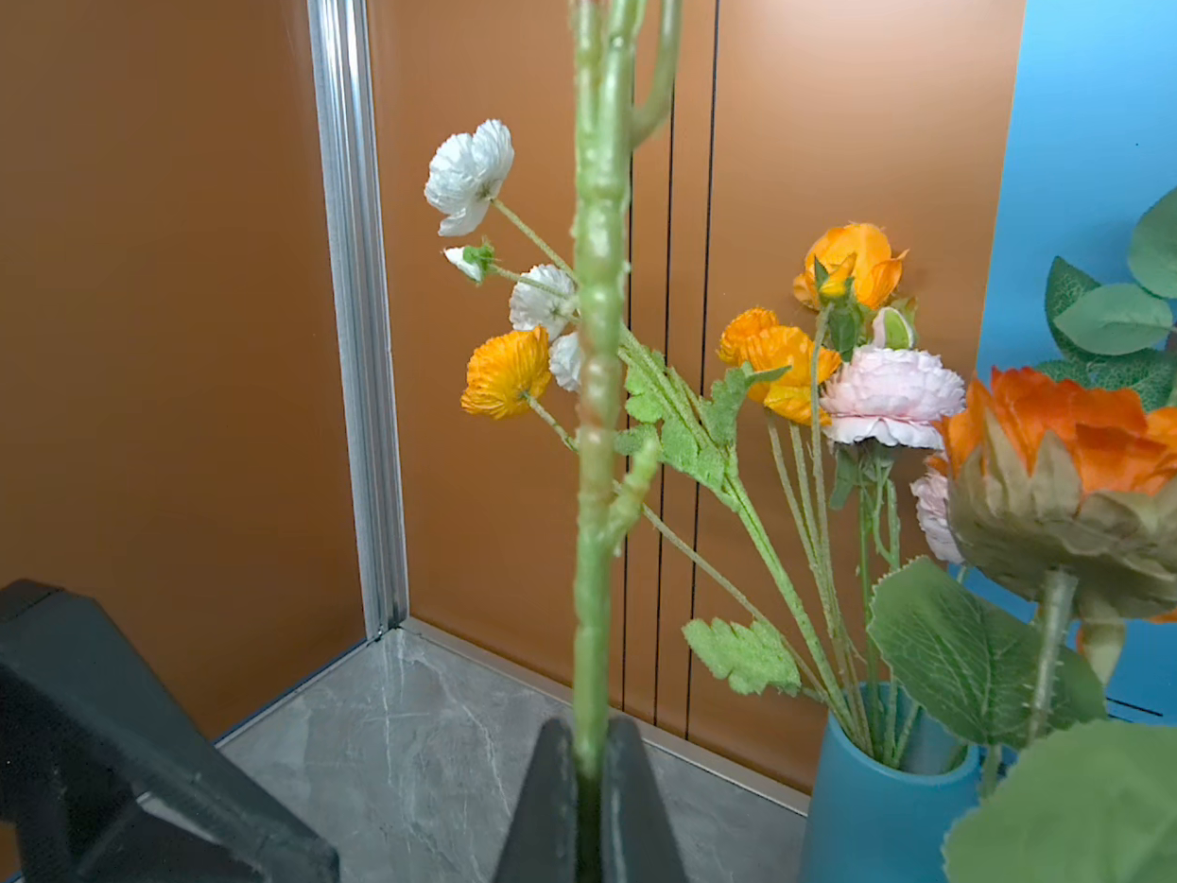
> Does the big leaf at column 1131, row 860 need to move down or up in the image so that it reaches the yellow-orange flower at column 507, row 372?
Up
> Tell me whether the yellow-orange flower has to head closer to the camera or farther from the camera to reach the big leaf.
Closer
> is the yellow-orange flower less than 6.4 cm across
Yep
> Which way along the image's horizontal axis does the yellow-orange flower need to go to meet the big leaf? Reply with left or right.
Right
